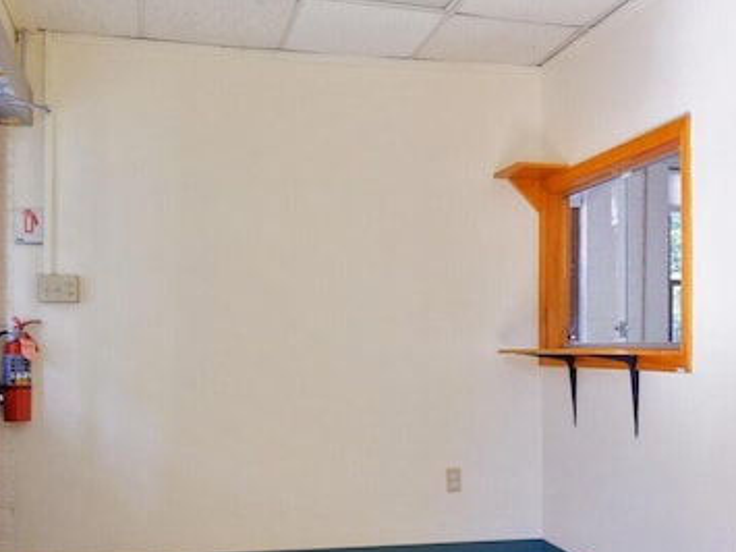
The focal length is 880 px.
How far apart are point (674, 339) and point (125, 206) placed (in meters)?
2.48

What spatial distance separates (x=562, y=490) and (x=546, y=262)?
3.70 feet

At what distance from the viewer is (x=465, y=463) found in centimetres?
424

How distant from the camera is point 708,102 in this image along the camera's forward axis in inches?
118

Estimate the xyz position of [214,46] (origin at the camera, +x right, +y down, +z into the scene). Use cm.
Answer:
(-70, -105, 422)

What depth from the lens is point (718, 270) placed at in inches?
114

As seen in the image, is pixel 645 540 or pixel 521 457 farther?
pixel 521 457

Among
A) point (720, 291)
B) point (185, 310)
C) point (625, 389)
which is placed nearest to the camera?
point (720, 291)

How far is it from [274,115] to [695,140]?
2.01m

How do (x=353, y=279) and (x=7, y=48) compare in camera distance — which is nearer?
(x=7, y=48)

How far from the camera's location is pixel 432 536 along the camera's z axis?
13.8 ft

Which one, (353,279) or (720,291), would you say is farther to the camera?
(353,279)

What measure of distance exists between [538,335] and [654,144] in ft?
4.35

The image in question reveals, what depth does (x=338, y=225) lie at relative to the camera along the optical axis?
426 cm

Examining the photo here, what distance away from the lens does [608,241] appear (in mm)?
3907

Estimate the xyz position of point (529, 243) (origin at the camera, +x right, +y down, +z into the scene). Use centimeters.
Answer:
(82, -16, 440)

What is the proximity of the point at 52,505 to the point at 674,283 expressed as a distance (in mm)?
2832

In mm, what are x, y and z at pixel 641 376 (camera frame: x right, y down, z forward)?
(1072, 393, 3331)

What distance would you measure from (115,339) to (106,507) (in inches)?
29.8

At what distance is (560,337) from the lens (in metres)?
4.24

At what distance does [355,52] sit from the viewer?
168 inches

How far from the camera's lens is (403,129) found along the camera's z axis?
14.3 ft

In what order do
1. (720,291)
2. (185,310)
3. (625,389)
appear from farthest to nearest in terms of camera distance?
(185,310)
(625,389)
(720,291)
